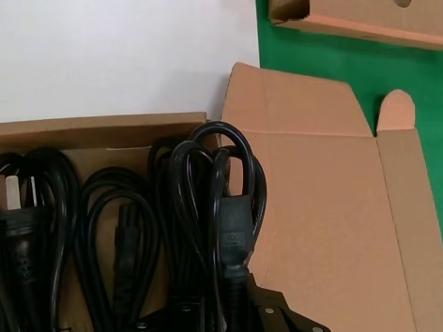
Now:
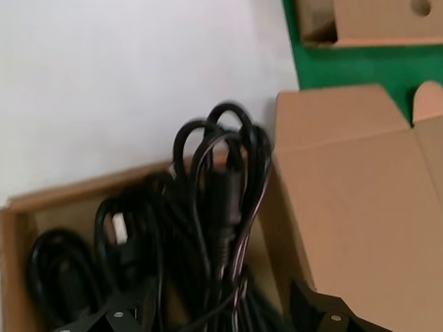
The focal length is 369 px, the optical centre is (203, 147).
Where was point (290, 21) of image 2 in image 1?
out of view
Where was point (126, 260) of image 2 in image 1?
[13, 234]
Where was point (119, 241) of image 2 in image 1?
[10, 208]
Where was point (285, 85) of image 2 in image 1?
[245, 59]
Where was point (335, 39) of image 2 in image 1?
[306, 14]
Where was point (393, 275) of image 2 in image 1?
[337, 288]
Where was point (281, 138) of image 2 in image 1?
[231, 112]
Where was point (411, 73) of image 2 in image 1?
[381, 73]
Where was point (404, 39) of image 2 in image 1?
[379, 28]
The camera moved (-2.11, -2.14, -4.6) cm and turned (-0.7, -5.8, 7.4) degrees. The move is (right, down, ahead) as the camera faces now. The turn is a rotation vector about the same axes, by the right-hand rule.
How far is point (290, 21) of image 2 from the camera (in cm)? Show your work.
Same point in image 1: out of view, so can't triangulate
Estimated depth: about 35.0 cm
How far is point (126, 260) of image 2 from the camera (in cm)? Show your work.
Same point in image 1: (13, 234)
Lens distortion: small
With the camera's turn undone = (13, 234) rotated by (0.7, 5.8, -7.4) degrees = (70, 246)
Shift in x = 70 - 126 = -56 px
Pixels from centre = 70 - 203 = -133 px
Depth = (focal length * move right - pixels from centre * move ahead) / shift = (369 * (-2.11) - (-133) * (-4.6)) / (-56) = (-778.59 - 611.8) / (-56) = -1390.39 / (-56) = 24.8 cm
